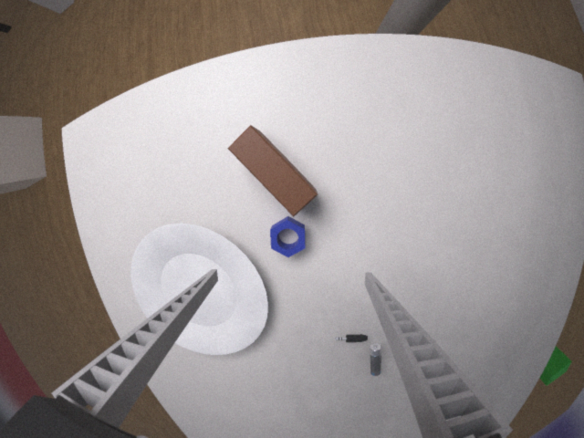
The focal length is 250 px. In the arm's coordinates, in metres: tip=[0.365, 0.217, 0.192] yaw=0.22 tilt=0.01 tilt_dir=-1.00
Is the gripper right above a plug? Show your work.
Plug: at (353, 338)
Where the gripper would land: (296, 231)
Gap right in the picture ~ 0.066 m
Gap up in the picture ~ -0.126 m
Picture right, in the arm's axes = (cos(yaw), sin(yaw)) = (cos(0.22), sin(0.22)) = (0.976, 0.218)
Picture up, in the arm's axes = (-sin(yaw), cos(yaw)) = (-0.218, 0.976)
Move = gap right * picture right + gap up * picture up = 0.066 * (0.976, 0.218) + (-0.126) * (-0.218, 0.976) = (0.092, -0.109) m
New position = tip + move = (0.365, 0.217) + (0.092, -0.109) = (0.457, 0.108) m
Distance to move = sqrt(0.092**2 + (-0.109)**2) = 0.143 m
Lined up (within 0.02 m)? 0.143 >= 0.02, so no
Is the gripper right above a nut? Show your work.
Nut: at (283, 245)
Where the gripper would land: (296, 231)
Gap right in the picture ~ -0.013 m
Gap up in the picture ~ -0.011 m
Picture right, in the arm's axes = (cos(yaw), sin(yaw)) = (cos(0.22), sin(0.22)) = (0.976, 0.218)
Picture up, in the arm's axes = (-sin(yaw), cos(yaw)) = (-0.218, 0.976)
Move = gap right * picture right + gap up * picture up = -0.013 * (0.976, 0.218) + (-0.011) * (-0.218, 0.976) = (-0.010, -0.014) m
New position = tip + move = (0.365, 0.217) + (-0.010, -0.014) = (0.355, 0.203) m
Distance to move = sqrt((-0.010)**2 + (-0.014)**2) = 0.017 m
Lined up (within 0.02 m)? 0.017 < 0.02, so yes
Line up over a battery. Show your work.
Battery: at (375, 359)
Where the gripper would land: (296, 231)
Gap right in the picture ~ 0.097 m
Gap up in the picture ~ -0.160 m
Picture right, in the arm's axes = (cos(yaw), sin(yaw)) = (cos(0.22), sin(0.22)) = (0.976, 0.218)
Picture up, in the arm's axes = (-sin(yaw), cos(yaw)) = (-0.218, 0.976)
Move = gap right * picture right + gap up * picture up = 0.097 * (0.976, 0.218) + (-0.160) * (-0.218, 0.976) = (0.130, -0.135) m
New position = tip + move = (0.365, 0.217) + (0.130, -0.135) = (0.495, 0.082) m
Distance to move = sqrt(0.130**2 + (-0.135)**2) = 0.187 m
Lined up before moving (within 0.02 m)? 0.187 >= 0.02, so no
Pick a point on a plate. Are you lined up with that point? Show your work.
Plate: at (185, 263)
Where the gripper would land: (296, 231)
Gap right in the picture ~ -0.123 m
Gap up in the picture ~ -0.037 m
Picture right, in the arm's axes = (cos(yaw), sin(yaw)) = (cos(0.22), sin(0.22)) = (0.976, 0.218)
Picture up, in the arm's axes = (-sin(yaw), cos(yaw)) = (-0.218, 0.976)
Move = gap right * picture right + gap up * picture up = -0.123 * (0.976, 0.218) + (-0.037) * (-0.218, 0.976) = (-0.112, -0.063) m
New position = tip + move = (0.365, 0.217) + (-0.112, -0.063) = (0.253, 0.154) m
Distance to move = sqrt((-0.112)**2 + (-0.063)**2) = 0.129 m
Lined up (within 0.02 m)? 0.129 >= 0.02, so no
